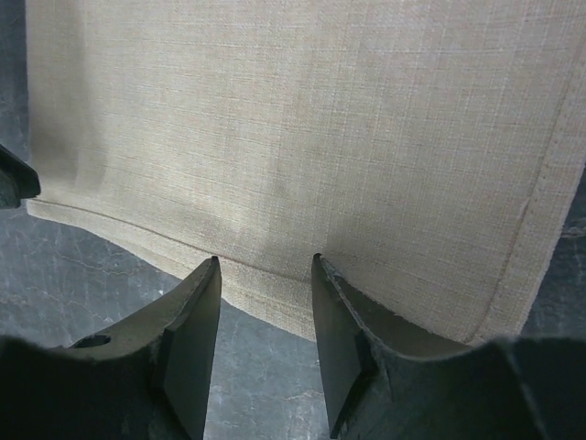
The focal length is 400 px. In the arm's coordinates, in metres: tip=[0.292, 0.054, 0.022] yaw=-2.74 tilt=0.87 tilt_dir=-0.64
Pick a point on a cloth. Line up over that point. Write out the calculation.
Cloth: at (262, 133)
Where the gripper would land: (283, 257)
Error right in the image ≈ -0.010 m
Error up in the image ≈ 0.050 m
Image right, in the arm's axes = (cos(yaw), sin(yaw)) = (cos(-2.74), sin(-2.74)) = (-0.920, -0.391)
Image up, in the arm's axes = (-sin(yaw), cos(yaw)) = (0.391, -0.920)
Move = error right × image right + error up × image up = -0.010 × (-0.920, -0.391) + 0.050 × (0.391, -0.920) = (0.029, -0.042) m
Target = tip + move = (0.292, 0.054) + (0.029, -0.042) = (0.321, 0.012) m
Length of the move = √(0.029² + (-0.042)²) = 0.051 m
Lined up already (within 0.02 m)? 0.051 ≥ 0.02, so no
